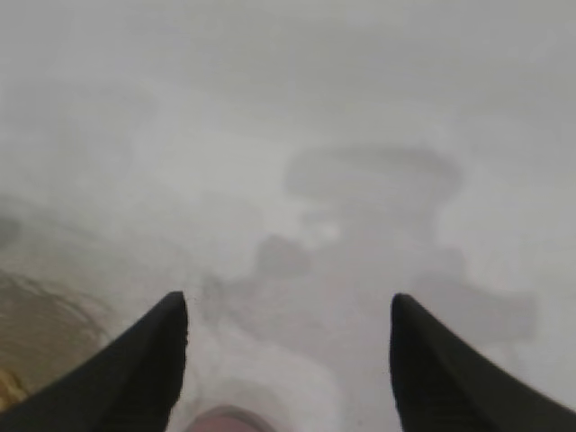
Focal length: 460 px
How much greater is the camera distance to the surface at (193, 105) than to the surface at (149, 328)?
I'd say 15.3 cm.

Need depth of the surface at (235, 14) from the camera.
25.1 cm, roughly.

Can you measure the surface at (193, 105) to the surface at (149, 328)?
About 17.4 cm.

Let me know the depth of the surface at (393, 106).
About 23.2 cm.

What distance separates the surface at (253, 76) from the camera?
24.6 cm or so.

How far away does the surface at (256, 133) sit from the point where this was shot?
Close to 24.4 cm.

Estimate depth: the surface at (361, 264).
Somewhere near 22.9 cm.

